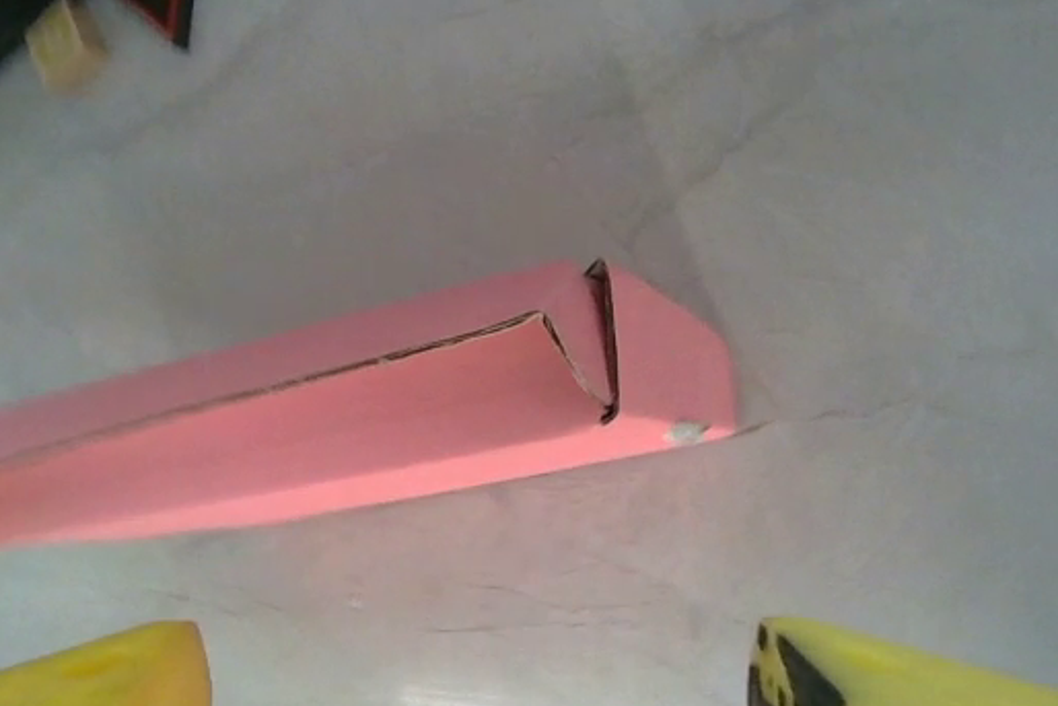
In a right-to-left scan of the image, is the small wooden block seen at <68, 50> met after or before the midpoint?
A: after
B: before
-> A
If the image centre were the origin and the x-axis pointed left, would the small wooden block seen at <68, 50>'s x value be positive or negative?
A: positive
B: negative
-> A
